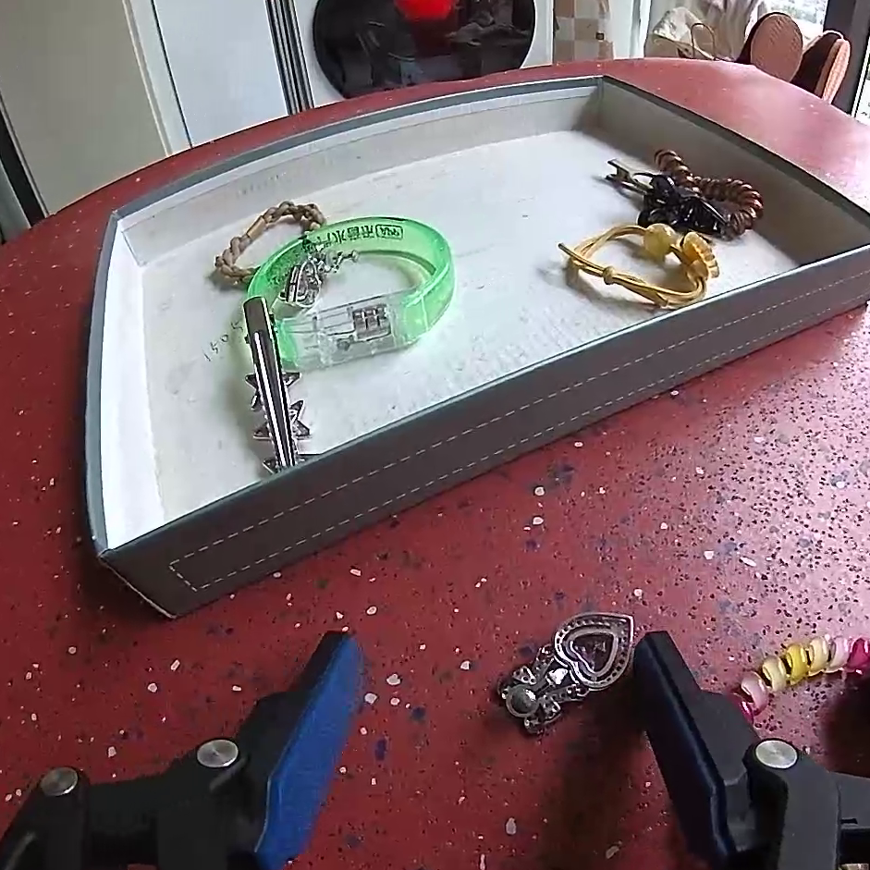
Which side of the silver hair clip located at (274, 391), left or right, should a spoon go if it must sit between the silver hair clip located at (274, 391) and the silver heart pendant located at (569, 682) in the picture? -> right
Reading the image from its top edge downward, does the silver heart pendant located at (569, 682) come after the silver hair clip located at (274, 391)? -> yes
To stop the silver heart pendant located at (569, 682) from being pushed sideways into the silver hair clip located at (274, 391), which side of the silver heart pendant located at (569, 682) should a stopper go on, right or left, as the camera sees it? -> left
